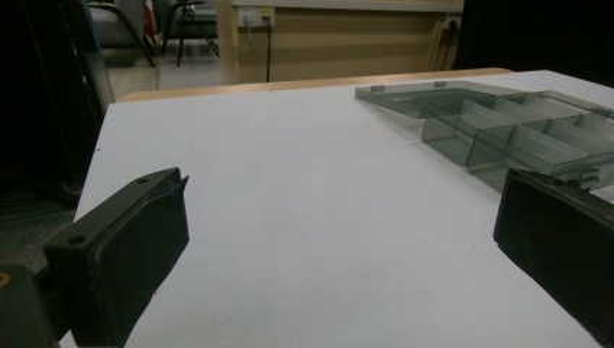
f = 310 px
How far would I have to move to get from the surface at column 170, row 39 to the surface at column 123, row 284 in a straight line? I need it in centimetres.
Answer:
Estimated: 350.0 cm.
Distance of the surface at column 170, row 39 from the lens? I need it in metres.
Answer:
Depth: 3.041 m.
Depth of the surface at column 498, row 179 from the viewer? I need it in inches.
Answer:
Roughly 10.5 in.
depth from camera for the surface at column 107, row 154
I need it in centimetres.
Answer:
Roughly 28.0 cm from the viewpoint.
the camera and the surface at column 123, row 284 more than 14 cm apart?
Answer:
no
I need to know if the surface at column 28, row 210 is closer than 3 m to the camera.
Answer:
yes
